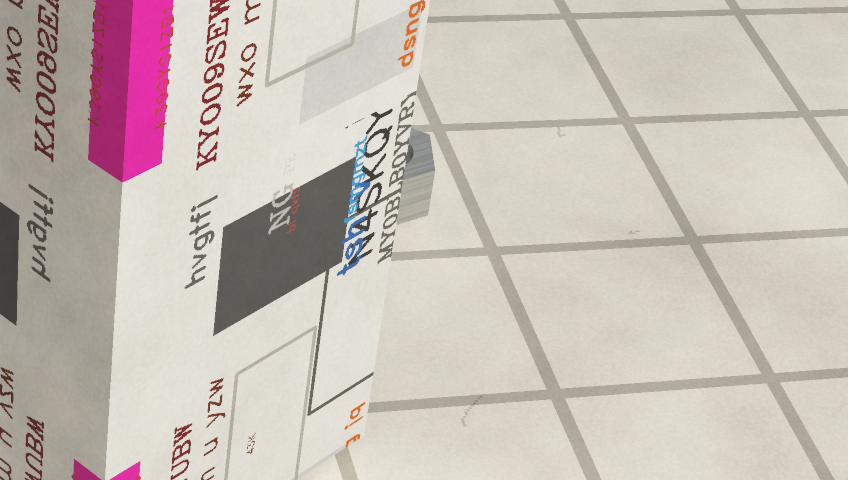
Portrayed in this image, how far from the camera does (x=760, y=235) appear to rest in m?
0.543

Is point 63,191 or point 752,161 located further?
point 752,161

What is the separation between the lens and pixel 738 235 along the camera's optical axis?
542 millimetres

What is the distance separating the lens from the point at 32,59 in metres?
0.360

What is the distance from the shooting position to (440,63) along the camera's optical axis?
0.587m

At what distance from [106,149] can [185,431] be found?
0.073 metres

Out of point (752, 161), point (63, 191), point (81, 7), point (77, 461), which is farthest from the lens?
point (752, 161)

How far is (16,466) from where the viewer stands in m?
0.415

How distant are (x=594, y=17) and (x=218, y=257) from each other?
251 mm

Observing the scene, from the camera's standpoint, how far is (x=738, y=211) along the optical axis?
55.0 cm

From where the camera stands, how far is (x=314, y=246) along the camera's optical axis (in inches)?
16.23

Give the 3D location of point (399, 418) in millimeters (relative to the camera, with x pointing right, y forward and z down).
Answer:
(-5, 472, 38)

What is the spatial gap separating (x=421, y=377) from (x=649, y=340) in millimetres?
56

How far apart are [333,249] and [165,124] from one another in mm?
68

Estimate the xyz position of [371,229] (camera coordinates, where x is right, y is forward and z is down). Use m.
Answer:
(-0.010, 0.425, -0.002)

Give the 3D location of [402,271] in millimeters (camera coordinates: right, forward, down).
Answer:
(-5, 513, 7)

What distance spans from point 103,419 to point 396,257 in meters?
0.141

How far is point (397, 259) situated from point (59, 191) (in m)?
0.157

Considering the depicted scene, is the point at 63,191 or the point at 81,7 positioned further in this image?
the point at 63,191

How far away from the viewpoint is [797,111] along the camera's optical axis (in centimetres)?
59.1

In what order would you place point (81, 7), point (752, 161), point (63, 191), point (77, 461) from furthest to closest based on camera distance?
point (752, 161)
point (77, 461)
point (63, 191)
point (81, 7)

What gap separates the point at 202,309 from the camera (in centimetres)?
39.3
